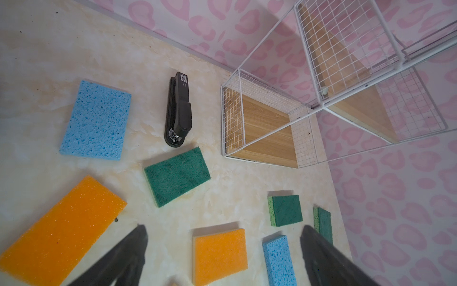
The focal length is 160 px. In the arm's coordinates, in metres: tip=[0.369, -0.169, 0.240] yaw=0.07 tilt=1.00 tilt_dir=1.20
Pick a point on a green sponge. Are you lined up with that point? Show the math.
Green sponge: pixel (173, 176)
Where the gripper would land if lowered straight down: (145, 223)
Error right in the picture ≈ 0.033 m
Error up in the picture ≈ 0.074 m
Picture right, in the arm's axes = (cos(yaw), sin(yaw)) = (cos(0.07), sin(0.07)) = (0.998, 0.070)
Picture up, in the arm's axes = (-sin(yaw), cos(yaw)) = (-0.070, 0.998)
Move = error right × picture right + error up × picture up = 0.033 × (0.998, 0.070) + 0.074 × (-0.070, 0.998) = (0.028, 0.076) m
Target = tip + move = (0.369, -0.169) + (0.028, 0.076) = (0.397, -0.093) m
Distance to move = √(0.028² + 0.076²) = 0.081 m
Lined up (within 0.02 m)? 0.081 ≥ 0.02, so no
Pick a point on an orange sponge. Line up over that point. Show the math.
Orange sponge: pixel (46, 252)
Where the gripper would land if lowered straight down: (145, 223)
Error right in the picture ≈ -0.109 m
Error up in the picture ≈ -0.027 m
Picture right, in the arm's axes = (cos(yaw), sin(yaw)) = (cos(0.07), sin(0.07)) = (0.998, 0.070)
Picture up, in the arm's axes = (-sin(yaw), cos(yaw)) = (-0.070, 0.998)
Move = error right × picture right + error up × picture up = -0.109 × (0.998, 0.070) + (-0.027) × (-0.070, 0.998) = (-0.107, -0.035) m
Target = tip + move = (0.369, -0.169) + (-0.107, -0.035) = (0.262, -0.204) m
Distance to move = √((-0.107)² + (-0.035)²) = 0.113 m
Lined up before the move (within 0.02 m)? 0.113 ≥ 0.02, so no
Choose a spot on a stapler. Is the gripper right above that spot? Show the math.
Stapler: pixel (178, 122)
Where the gripper would land if lowered straight down: (145, 223)
Error right in the picture ≈ 0.018 m
Error up in the picture ≈ 0.156 m
Picture right, in the arm's axes = (cos(yaw), sin(yaw)) = (cos(0.07), sin(0.07)) = (0.998, 0.070)
Picture up, in the arm's axes = (-sin(yaw), cos(yaw)) = (-0.070, 0.998)
Move = error right × picture right + error up × picture up = 0.018 × (0.998, 0.070) + 0.156 × (-0.070, 0.998) = (0.007, 0.157) m
Target = tip + move = (0.369, -0.169) + (0.007, 0.157) = (0.376, -0.012) m
Distance to move = √(0.007² + 0.157²) = 0.157 m
Lined up (within 0.02 m)? 0.157 ≥ 0.02, so no
